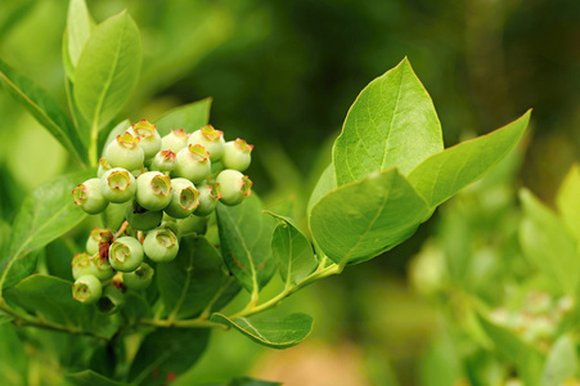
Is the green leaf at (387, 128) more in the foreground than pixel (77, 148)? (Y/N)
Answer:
Y.
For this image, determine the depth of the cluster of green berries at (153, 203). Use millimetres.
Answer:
227 millimetres.
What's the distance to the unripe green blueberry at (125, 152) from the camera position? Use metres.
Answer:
0.231 metres.
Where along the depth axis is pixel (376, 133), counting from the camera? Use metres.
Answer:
0.242 metres.
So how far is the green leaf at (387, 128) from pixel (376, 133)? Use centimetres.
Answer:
0.3 centimetres.
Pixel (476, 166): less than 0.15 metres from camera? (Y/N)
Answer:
N.
